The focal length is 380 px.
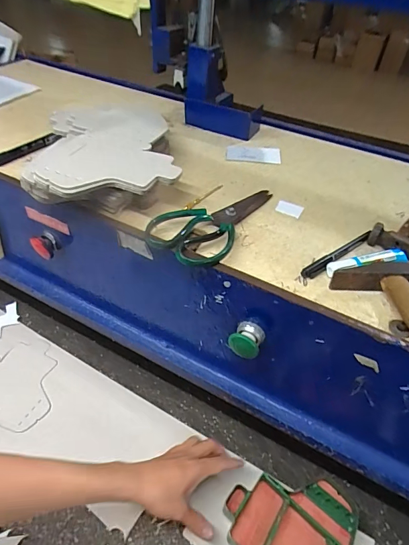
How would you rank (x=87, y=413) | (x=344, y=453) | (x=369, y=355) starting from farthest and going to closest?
(x=87, y=413), (x=344, y=453), (x=369, y=355)

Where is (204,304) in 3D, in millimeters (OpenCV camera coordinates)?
(0, 41, 478)

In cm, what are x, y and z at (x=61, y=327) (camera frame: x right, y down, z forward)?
(-28.1, 10.8, 74.5)

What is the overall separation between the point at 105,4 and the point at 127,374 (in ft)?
2.397

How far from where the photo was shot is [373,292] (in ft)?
1.411

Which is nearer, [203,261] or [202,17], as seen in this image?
[203,261]

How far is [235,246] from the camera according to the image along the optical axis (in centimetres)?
47.9

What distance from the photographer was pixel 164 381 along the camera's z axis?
2.225ft

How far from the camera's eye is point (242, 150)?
66.6cm

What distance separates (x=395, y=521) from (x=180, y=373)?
1.216 feet

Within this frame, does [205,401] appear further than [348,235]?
Yes

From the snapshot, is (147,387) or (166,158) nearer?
(166,158)

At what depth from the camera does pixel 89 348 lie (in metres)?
0.718

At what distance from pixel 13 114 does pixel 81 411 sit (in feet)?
1.825

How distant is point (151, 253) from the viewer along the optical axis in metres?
0.465

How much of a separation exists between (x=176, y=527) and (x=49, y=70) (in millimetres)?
980

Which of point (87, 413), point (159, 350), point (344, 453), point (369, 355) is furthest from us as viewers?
point (87, 413)

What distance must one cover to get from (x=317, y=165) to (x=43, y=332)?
0.593m

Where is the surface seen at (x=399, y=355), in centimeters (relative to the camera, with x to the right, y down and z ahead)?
(19.1, 8.1, 37.1)

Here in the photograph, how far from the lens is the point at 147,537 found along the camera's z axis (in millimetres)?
513

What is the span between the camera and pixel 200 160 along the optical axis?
2.089 ft

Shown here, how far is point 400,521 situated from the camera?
543 mm

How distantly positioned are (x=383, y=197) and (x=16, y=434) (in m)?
0.675
